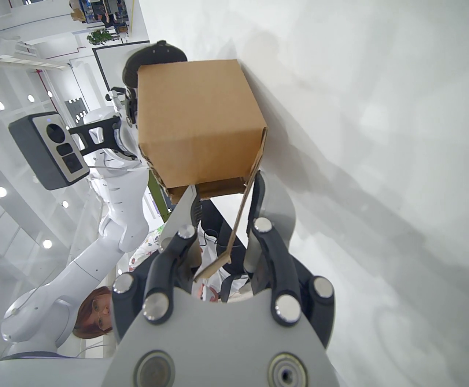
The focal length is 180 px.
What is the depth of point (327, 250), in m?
0.135
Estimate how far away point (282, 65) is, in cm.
10.8
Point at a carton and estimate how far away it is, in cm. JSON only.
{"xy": [194, 121], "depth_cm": 10.4}
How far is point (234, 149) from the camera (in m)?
0.115
